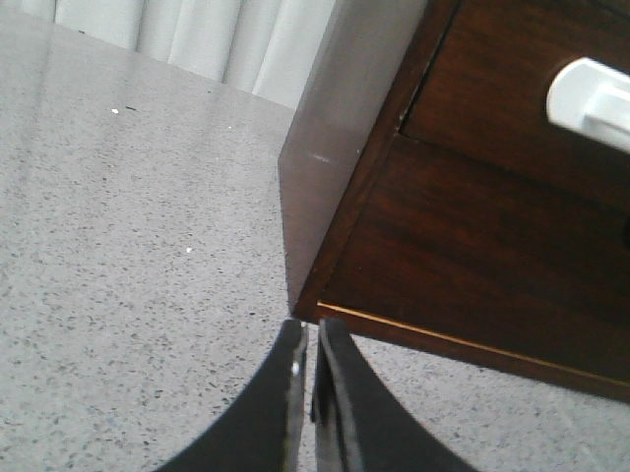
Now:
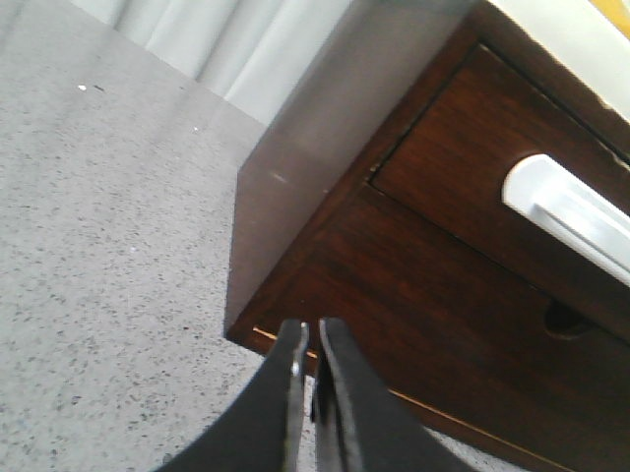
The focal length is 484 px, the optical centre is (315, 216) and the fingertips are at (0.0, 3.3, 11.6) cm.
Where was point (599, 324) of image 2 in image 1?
out of view
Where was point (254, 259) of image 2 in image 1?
[305, 238]
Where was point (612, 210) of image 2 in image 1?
out of view
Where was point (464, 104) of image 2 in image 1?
[482, 25]
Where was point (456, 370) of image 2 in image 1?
[534, 311]
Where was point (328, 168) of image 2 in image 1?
[356, 133]
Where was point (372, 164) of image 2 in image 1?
[400, 112]
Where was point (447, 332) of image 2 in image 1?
[517, 273]
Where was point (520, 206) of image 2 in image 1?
[569, 122]
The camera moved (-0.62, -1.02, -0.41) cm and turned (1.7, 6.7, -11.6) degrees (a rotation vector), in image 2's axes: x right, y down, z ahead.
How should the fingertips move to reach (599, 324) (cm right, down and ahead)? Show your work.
Same point in image 1: out of view, so can't triangulate
Depth by eye ≈ 29.0 cm
Right of the camera ≈ 16.8 cm
Down from the camera ≈ 6.4 cm
From the fingertips = (right, down, depth) − fingertips = (16.8, 6.4, 29.0) − (0.0, 3.3, 11.6) = (16.8, 3.1, 17.4) cm
Between the fingers? no
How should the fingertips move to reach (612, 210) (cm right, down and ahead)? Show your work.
Same point in image 1: out of view, so can't triangulate
Depth by eye ≈ 24.4 cm
Right of the camera ≈ 14.8 cm
Down from the camera ≈ -0.3 cm
From the fingertips = (right, down, depth) − fingertips = (14.8, -0.3, 24.4) − (0.0, 3.3, 11.6) = (14.8, -3.6, 12.8) cm
Between the fingers? no
